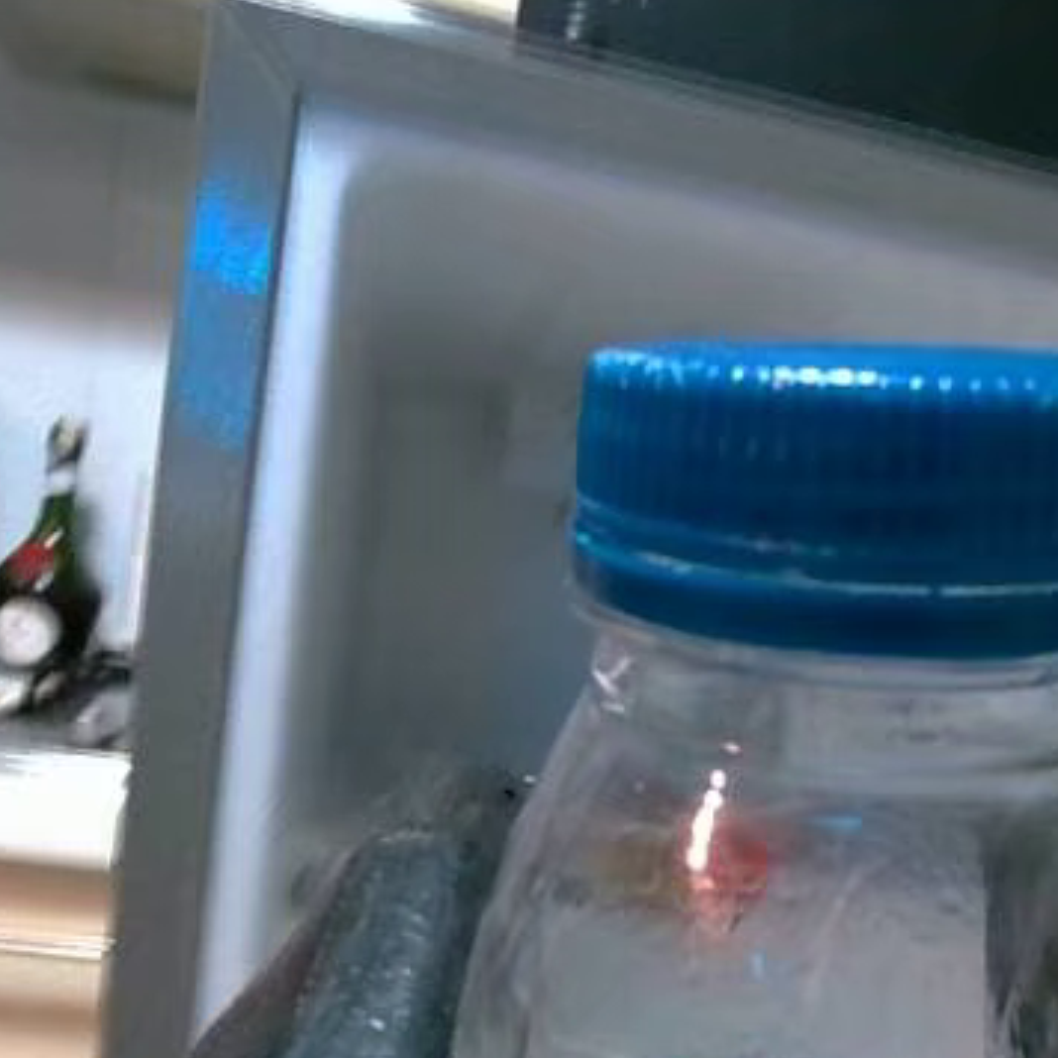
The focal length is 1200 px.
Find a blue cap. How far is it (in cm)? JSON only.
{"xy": [893, 503], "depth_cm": 6.1}
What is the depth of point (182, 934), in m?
0.31
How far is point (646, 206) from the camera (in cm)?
30.9
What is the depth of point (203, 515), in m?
0.28
